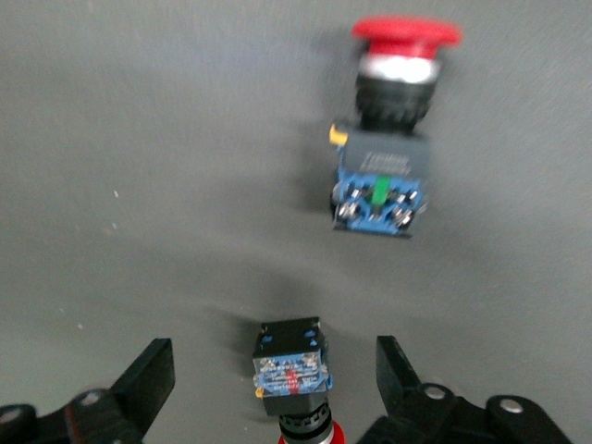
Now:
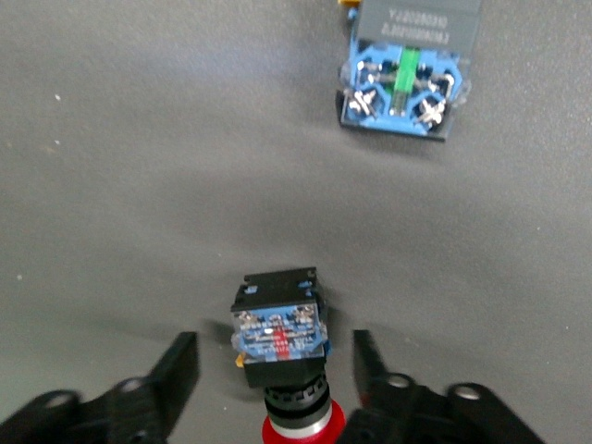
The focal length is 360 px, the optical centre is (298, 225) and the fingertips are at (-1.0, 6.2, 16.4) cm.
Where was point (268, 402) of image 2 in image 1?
[282, 426]
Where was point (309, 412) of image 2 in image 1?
[315, 433]
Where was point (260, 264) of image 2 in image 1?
[274, 315]
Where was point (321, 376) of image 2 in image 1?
[324, 405]
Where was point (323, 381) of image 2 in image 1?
[326, 408]
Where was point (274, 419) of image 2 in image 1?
[287, 439]
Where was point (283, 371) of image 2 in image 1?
[294, 403]
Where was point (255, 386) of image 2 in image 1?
[272, 414]
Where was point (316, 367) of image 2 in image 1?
[320, 399]
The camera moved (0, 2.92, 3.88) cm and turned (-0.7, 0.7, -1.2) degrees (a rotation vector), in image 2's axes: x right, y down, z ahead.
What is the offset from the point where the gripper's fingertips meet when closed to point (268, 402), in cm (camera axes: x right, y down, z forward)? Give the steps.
Same point in image 1: (282, 426)
Lens distortion: small
With the camera's turn undone = (282, 426) rotated by (0.7, -0.7, 1.2) degrees = (274, 420)
Shift in y = 420 - 402 = 18 px
Pixels from centre = 420 - 225 = 195 px
Depth = (focal length × move down - pixels from centre × move ahead) / shift = (360 × 2.92 - 195 × 3.88) / 18 = (1051.2 - 756.6) / 18 = 294.6 / 18 = 16.4 cm
Right of the camera = (x - centre x) × depth / focal length = (268 - 298) × 16.4 / 360 = -1.4 cm
Down from the camera = (y - centre y) × depth / focal length = (402 - 225) × 16.4 / 360 = 8.1 cm
From the fingertips = (right, down, depth) - fingertips = (-1.4, 8.1, 16.4) - (-1.0, 6.2, 16.4) = (-0.4, 1.9, 0.0) cm
If I closed now, would that point be between the fingertips? no
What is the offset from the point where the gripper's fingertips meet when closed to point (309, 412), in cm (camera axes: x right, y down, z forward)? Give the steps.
Same point in image 1: (315, 433)
Lens distortion: small, but the shift is too small to rely on once the turn is undone
Estimated depth ≈ 15.1 cm
Right of the camera = (x - centre x) × depth / focal length = (309 - 298) × 15.1 / 360 = 0.5 cm
Down from the camera = (y - centre y) × depth / focal length = (412 - 225) × 15.1 / 360 = 7.8 cm
From the fingertips = (right, down, depth) - fingertips = (0.5, 7.8, 15.1) - (-1.0, 6.2, 16.4) = (1.5, 1.6, -1.3) cm
If I closed now, would that point be between the fingertips? maybe
